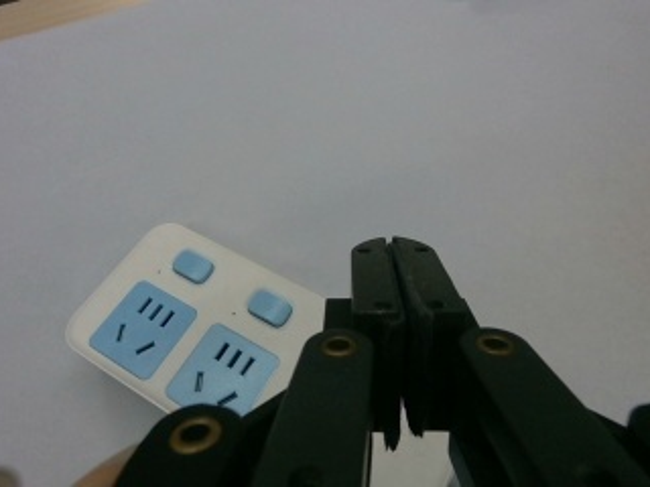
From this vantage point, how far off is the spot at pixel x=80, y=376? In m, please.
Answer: About 0.212 m.
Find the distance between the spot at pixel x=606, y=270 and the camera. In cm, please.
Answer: About 22.0 cm.
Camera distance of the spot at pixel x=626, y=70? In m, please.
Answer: About 0.294 m.
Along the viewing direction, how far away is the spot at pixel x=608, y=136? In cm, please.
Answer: About 26.5 cm.
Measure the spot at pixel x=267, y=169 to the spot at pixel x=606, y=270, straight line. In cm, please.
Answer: About 19.6 cm.
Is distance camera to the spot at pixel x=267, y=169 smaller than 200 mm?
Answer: No.
